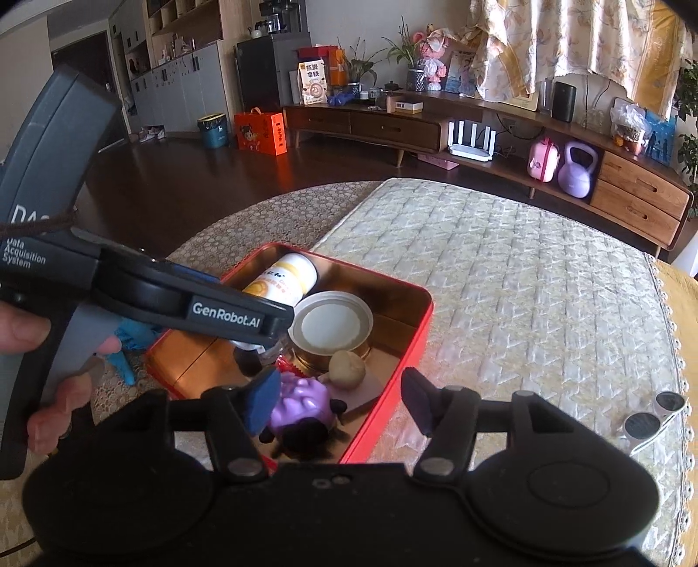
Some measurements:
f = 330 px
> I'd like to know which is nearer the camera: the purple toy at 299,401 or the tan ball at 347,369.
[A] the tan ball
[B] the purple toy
[B] the purple toy
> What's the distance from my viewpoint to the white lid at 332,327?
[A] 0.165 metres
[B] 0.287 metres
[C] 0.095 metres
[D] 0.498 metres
[B] 0.287 metres
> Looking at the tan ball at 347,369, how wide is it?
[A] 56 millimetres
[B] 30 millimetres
[B] 30 millimetres
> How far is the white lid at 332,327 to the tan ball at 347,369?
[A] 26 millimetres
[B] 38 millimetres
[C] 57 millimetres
[C] 57 millimetres
